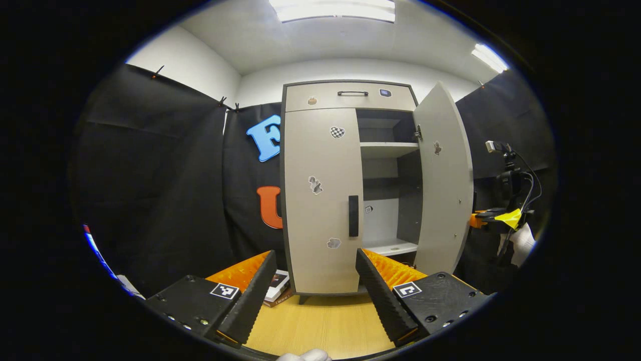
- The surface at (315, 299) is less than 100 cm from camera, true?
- yes
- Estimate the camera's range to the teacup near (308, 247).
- The camera can't see the teacup from here.
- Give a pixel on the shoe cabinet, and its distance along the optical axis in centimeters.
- (350, 98), 48.7 cm
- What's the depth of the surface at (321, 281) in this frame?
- It's about 47.4 cm away.
